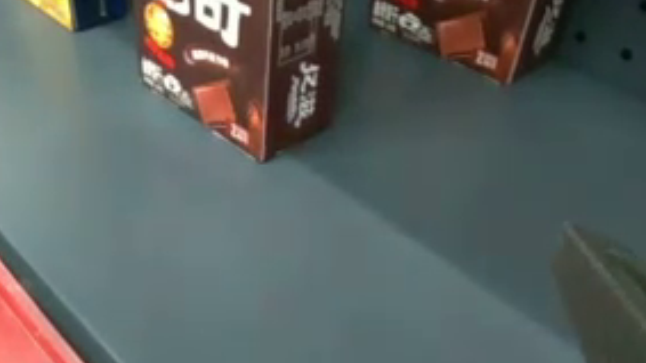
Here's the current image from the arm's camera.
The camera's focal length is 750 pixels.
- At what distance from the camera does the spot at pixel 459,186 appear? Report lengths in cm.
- Roughly 34.9 centimeters
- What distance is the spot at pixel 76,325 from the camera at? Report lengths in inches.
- Roughly 10.6 inches
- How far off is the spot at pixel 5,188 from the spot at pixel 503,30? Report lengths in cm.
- Roughly 25.8 centimeters
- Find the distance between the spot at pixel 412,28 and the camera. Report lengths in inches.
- Roughly 17.4 inches
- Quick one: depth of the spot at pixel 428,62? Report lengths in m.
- Roughly 0.431 meters
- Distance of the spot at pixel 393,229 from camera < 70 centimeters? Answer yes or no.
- Yes
